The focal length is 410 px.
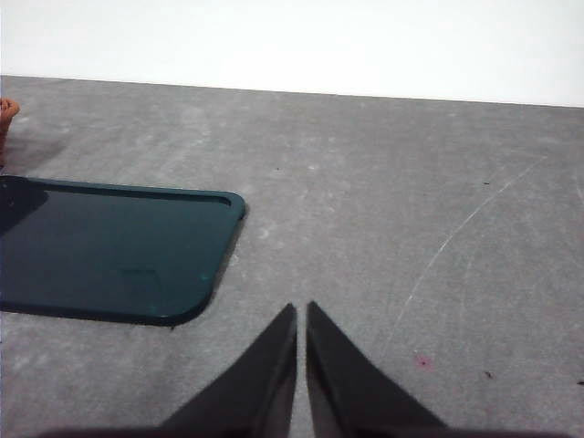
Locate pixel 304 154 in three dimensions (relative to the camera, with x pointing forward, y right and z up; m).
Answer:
(0.485, 0.006, 0.075)

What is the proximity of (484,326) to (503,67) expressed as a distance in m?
0.50

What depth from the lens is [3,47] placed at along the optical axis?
0.71 m

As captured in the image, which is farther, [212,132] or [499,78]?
[499,78]

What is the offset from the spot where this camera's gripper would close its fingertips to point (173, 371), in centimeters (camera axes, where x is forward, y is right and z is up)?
(11.4, -7.3, -5.9)

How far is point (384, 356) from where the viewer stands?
9.81 inches

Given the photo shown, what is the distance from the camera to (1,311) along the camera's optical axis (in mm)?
274

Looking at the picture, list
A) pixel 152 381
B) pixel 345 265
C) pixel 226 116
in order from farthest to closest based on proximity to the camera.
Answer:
1. pixel 226 116
2. pixel 345 265
3. pixel 152 381

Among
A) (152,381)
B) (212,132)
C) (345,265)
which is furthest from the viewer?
(212,132)

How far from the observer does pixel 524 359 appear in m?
0.25

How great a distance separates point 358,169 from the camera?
1.495ft

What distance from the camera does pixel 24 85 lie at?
0.69 metres

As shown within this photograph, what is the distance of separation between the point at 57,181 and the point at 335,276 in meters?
0.30

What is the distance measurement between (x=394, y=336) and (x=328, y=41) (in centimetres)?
51.3

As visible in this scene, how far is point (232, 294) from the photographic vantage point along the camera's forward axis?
11.42 inches

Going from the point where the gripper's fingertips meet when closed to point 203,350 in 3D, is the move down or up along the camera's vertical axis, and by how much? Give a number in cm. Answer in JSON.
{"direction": "down", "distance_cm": 5.1}

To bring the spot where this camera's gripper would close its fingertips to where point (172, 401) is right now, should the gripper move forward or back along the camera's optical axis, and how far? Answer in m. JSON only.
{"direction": "forward", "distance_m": 0.099}

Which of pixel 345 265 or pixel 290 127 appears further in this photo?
pixel 290 127

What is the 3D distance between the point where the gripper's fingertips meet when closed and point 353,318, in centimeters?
15.8

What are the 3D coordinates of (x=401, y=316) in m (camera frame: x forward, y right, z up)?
(0.276, 0.069, -0.066)

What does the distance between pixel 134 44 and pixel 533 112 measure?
0.64 m

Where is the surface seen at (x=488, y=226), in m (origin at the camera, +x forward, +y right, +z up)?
(0.367, 0.168, -0.008)

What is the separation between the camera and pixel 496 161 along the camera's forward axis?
481 millimetres

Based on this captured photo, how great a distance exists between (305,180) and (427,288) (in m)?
0.18

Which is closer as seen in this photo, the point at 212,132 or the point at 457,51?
the point at 212,132

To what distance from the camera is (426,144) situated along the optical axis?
515mm

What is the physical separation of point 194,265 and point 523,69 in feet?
1.92
